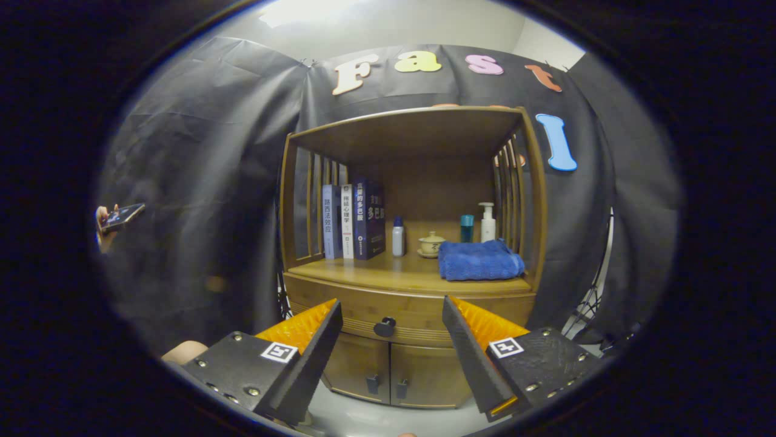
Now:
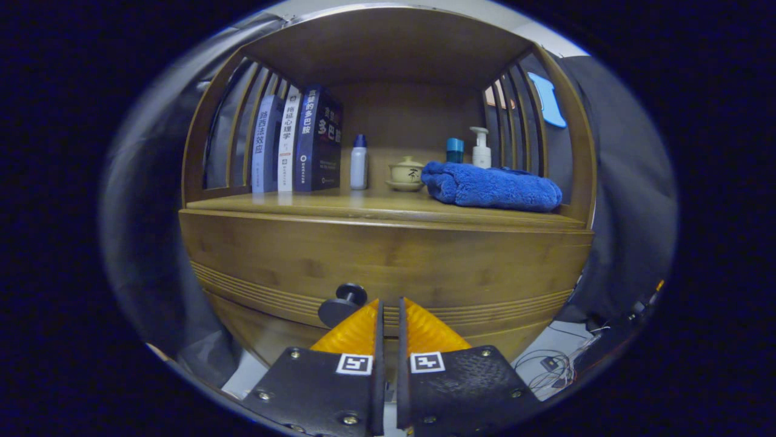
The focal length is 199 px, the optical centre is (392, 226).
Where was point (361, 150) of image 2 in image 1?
[399, 229]
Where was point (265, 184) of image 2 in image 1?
[334, 253]
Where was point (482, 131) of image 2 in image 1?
[488, 205]
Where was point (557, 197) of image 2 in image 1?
[518, 269]
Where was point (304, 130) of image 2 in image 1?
[358, 217]
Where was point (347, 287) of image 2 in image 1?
[387, 318]
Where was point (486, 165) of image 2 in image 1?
[491, 234]
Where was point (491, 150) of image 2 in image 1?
[496, 219]
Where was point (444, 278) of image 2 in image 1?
[431, 318]
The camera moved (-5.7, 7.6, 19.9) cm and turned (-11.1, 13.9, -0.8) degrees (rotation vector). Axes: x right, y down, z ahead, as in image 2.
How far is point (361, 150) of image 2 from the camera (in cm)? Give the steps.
Same point in image 1: (399, 229)
Lens distortion: too large to triangulate
Depth ≈ 39.0 cm
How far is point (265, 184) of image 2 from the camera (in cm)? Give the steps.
Same point in image 1: (334, 253)
Lens distortion: too large to triangulate
Depth ≈ 32.9 cm
